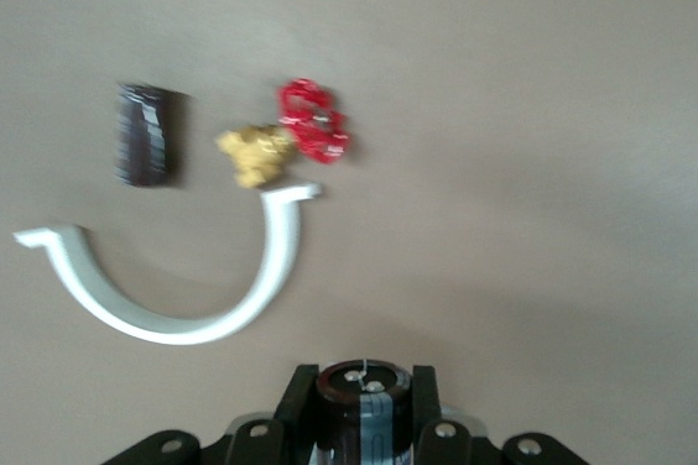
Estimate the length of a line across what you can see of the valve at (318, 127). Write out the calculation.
Physical span ≈ 4.9 cm
Edge pixels: (290, 82), (338, 158)
Span in pixels = √((338 - 290)² + (158 - 82)²) = 90 px
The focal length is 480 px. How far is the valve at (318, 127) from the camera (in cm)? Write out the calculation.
Depth = focal length × physical span / span in pixels = 480 × 4.9 / 90 = 26.1 cm
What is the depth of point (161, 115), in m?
0.29
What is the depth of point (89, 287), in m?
0.32
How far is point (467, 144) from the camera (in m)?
0.30
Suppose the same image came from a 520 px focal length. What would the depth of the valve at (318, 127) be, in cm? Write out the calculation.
Depth = focal length × physical span / span in pixels = 520 × 4.9 / 90 = 28.3 cm
